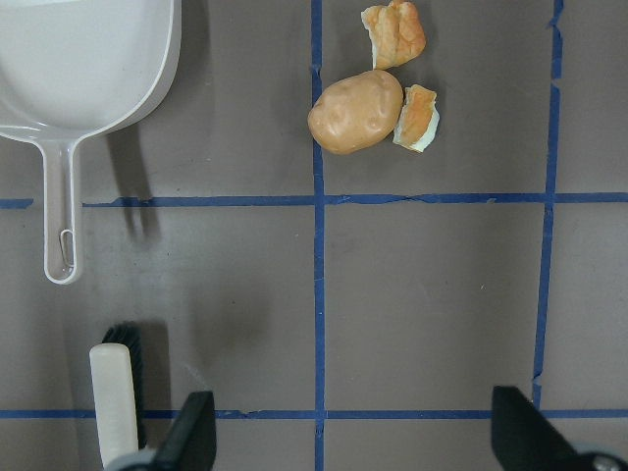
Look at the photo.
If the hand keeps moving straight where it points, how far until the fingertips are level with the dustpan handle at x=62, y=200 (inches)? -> Still 9.8in.
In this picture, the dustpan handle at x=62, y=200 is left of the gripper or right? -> Left, no doubt.
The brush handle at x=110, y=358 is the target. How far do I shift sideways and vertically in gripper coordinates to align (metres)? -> The in-plane displacement from the gripper axis to the brush handle at x=110, y=358 amounts to 0.214m to the left and 0.094m down.
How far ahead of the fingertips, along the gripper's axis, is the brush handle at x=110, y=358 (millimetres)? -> That'd be 276mm.
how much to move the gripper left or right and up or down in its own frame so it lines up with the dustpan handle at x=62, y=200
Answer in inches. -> To line the gripper up with the dustpan handle at x=62, y=200 in its own frame, it should move 9.3in to the left and 2.4in up.
